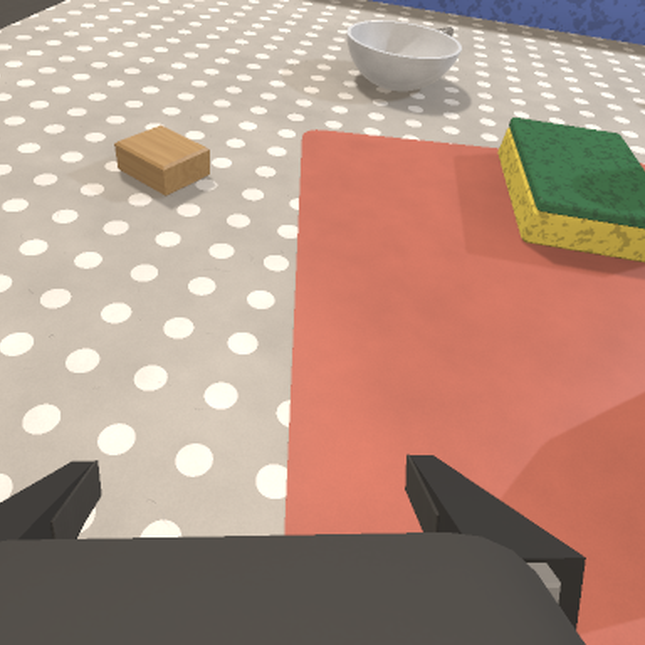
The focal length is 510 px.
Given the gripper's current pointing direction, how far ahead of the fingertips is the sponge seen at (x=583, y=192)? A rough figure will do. ~16 cm
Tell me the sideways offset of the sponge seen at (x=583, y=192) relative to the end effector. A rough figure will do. 17 cm to the right
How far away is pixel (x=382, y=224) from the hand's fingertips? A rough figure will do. ~19 cm
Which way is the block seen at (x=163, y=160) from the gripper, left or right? left
